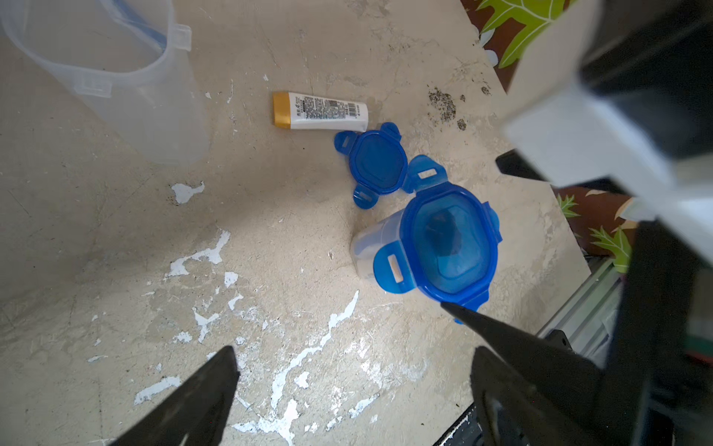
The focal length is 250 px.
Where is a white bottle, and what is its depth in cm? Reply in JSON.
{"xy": [300, 110], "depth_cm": 29.8}
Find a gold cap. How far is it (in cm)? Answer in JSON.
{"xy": [280, 96], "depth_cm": 29.5}
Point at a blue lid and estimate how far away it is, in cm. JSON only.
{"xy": [374, 152], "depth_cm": 34.3}
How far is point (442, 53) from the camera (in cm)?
43.0
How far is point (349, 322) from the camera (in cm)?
29.8
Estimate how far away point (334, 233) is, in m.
0.311
